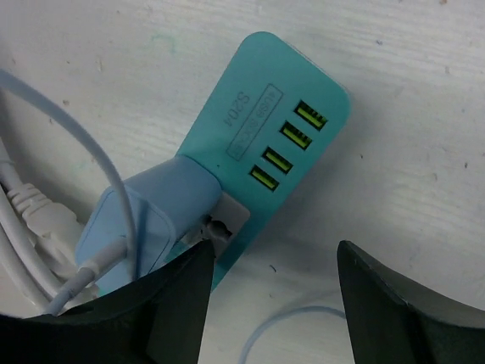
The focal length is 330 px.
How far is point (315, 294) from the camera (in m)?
0.186
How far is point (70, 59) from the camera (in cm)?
16.6
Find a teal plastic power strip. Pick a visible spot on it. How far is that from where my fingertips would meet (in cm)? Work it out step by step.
Where the fingertips would meet: pixel (275, 249), depth ≈ 14.9 cm
Teal plastic power strip: pixel (274, 112), depth ≈ 12.7 cm
Ahead = object depth − fingertip depth = 12.7 − 14.9 = -2.2 cm
Right of the fingertips ≈ 0.0 cm
Down from the fingertips ≈ -5.5 cm
Distance = √(ahead² + right² + down²) = √((-2.2)² + 0.0² + (-5.5)²) = 5.9 cm
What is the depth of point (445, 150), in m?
0.148
